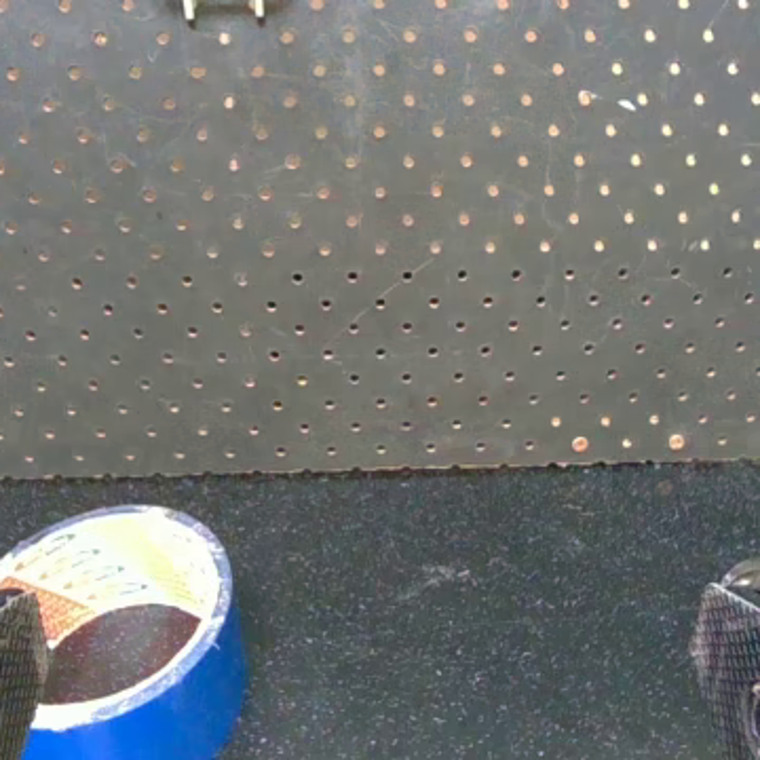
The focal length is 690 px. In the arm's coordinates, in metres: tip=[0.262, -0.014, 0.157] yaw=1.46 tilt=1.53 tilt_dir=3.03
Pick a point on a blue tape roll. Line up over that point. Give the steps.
Blue tape roll: pixel (112, 621)
Spot straight below the gripper: below the image
Error right in the image ~ -0.109 m
Error up in the image ~ 0.122 m
Image right, in the arm's axes = (cos(yaw), sin(yaw)) = (cos(1.46), sin(1.46)) = (0.111, 0.994)
Image up, in the arm's axes = (-sin(yaw), cos(yaw)) = (-0.994, 0.111)
Move = error right * image right + error up * image up = -0.109 * (0.111, 0.994) + 0.122 * (-0.994, 0.111) = (-0.133, -0.095) m
Target = tip + move = (0.262, -0.014) + (-0.133, -0.095) = (0.129, -0.109) m
Length of the move = sqrt((-0.133)**2 + (-0.095)**2) = 0.163 m
Lined up before the move (within 0.02 m)? 0.163 >= 0.02, so no
